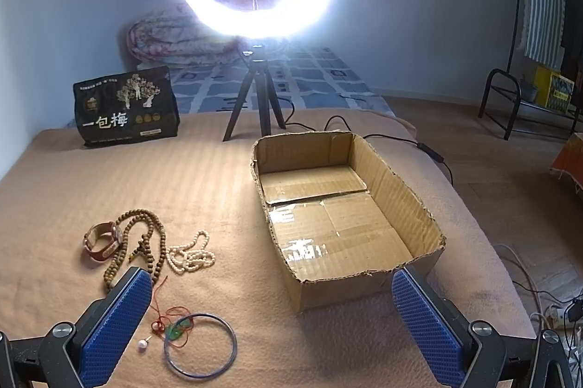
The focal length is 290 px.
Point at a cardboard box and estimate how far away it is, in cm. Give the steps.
Position in the image: (346, 221)
Endpoints: (270, 230), (409, 188)
Size in the image = √((409 - 270)² + (230 - 188)²) = 145 px
Real size ≈ 18.5 cm
Depth = focal length × real size / size in the image = 290 × 18.5 / 145 = 37.0 cm
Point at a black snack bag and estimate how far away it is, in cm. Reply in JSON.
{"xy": [132, 106], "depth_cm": 53.8}
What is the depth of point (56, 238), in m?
0.340
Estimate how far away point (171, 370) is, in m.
0.215
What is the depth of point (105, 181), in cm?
45.9
